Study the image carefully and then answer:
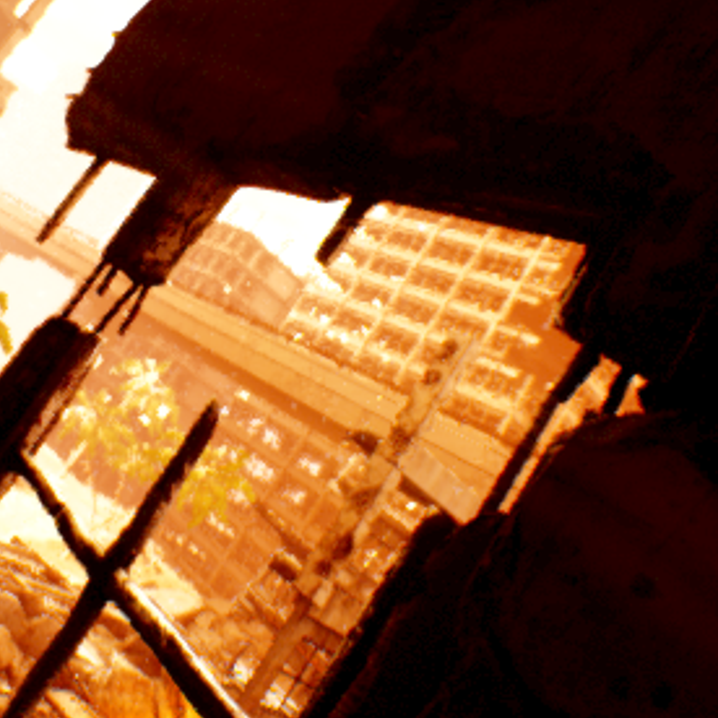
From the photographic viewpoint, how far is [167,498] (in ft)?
6.13

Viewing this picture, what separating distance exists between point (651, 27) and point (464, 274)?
2779 inches

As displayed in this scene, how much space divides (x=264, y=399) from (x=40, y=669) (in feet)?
230

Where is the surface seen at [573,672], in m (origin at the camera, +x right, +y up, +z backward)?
(0.21, -0.31, -1.01)

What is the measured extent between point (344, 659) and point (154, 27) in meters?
2.45

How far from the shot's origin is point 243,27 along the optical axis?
2.58 meters

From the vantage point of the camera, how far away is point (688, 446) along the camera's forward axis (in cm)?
106

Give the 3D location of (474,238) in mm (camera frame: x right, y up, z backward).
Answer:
(9143, 10588, -73107)

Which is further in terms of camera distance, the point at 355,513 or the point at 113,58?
the point at 355,513

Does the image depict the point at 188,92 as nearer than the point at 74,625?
No

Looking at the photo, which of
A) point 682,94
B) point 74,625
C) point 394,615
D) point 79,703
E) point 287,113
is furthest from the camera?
point 79,703

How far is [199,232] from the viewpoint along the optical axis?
2412mm

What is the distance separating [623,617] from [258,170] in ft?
5.05

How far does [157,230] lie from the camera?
7.58 ft

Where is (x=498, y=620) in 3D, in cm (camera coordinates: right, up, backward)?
(14, -29, -107)

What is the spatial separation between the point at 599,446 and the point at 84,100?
2578 mm

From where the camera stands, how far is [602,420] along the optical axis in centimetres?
116

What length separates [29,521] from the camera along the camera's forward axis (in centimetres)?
6385

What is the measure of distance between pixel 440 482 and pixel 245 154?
16.6 meters

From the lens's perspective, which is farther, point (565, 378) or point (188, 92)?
point (188, 92)

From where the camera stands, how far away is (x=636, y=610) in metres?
1.01

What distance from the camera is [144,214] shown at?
2.32 meters

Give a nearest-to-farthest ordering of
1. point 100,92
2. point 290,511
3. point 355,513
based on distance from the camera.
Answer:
point 100,92 → point 355,513 → point 290,511
